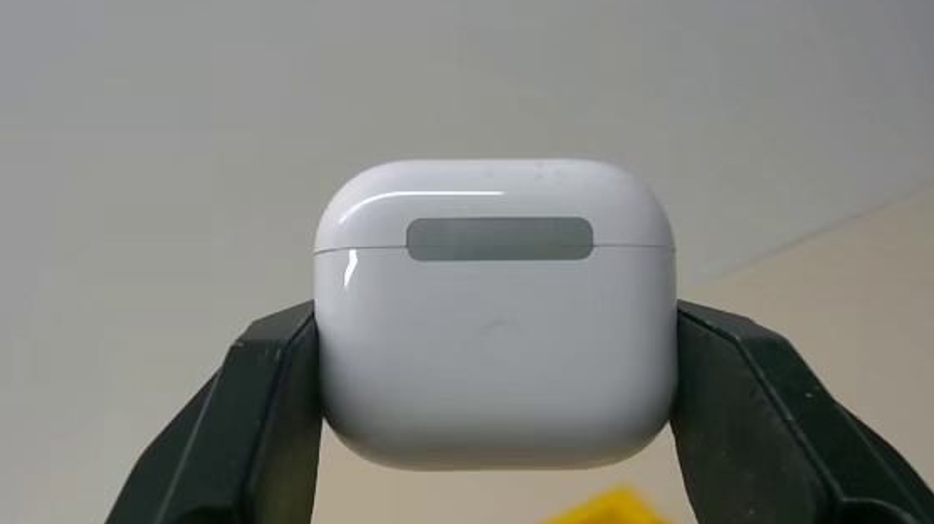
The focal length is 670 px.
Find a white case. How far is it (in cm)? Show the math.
Location: (494, 316)
Edge pixels: (314, 314), (676, 314)
Apparent span = 676 − 314 = 362 px
Actual span ≈ 4.9 cm
Distance from the camera = focal length × actual span ÷ apparent span = 670 × 4.9 ÷ 362 = 9.1 cm
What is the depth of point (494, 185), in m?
0.089
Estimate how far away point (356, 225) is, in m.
0.089
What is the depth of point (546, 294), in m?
0.087
